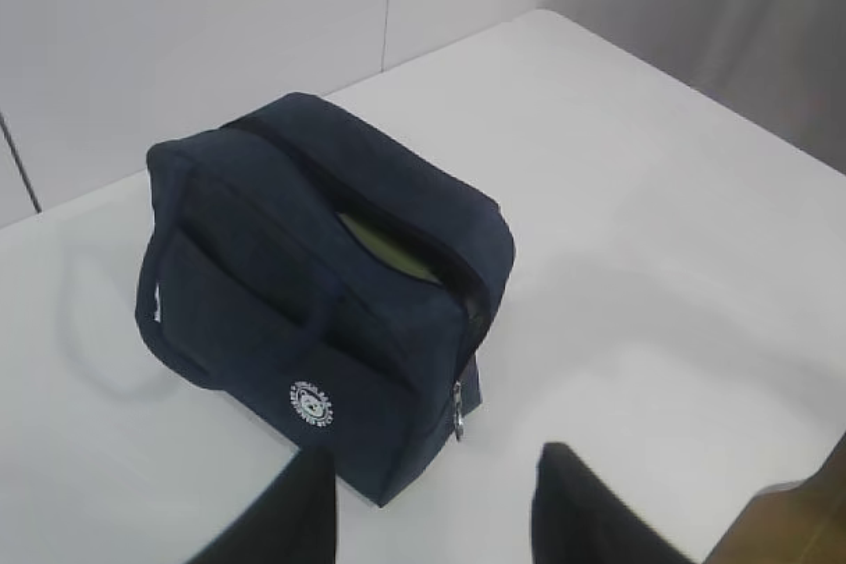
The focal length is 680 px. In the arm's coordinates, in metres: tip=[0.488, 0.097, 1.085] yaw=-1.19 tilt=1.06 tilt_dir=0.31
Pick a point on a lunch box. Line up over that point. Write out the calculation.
Lunch box: at (388, 247)
Spot straight below the gripper: below the image
Gap right in the image ~ -0.003 m
Gap up in the image ~ 0.225 m
Image right, in the arm's axes = (cos(yaw), sin(yaw)) = (cos(-1.19), sin(-1.19)) = (0.372, -0.928)
Image up, in the arm's axes = (-sin(yaw), cos(yaw)) = (0.928, 0.372)
Move = gap right * image right + gap up * image up = -0.003 * (0.372, -0.928) + 0.225 * (0.928, 0.372) = (0.208, 0.086) m
New position = tip + move = (0.488, 0.097) + (0.208, 0.086) = (0.696, 0.183) m
Distance to move = sqrt(0.208**2 + 0.086**2) = 0.225 m
Lined up to begin with (within 0.02 m)? 0.225 >= 0.02, so no
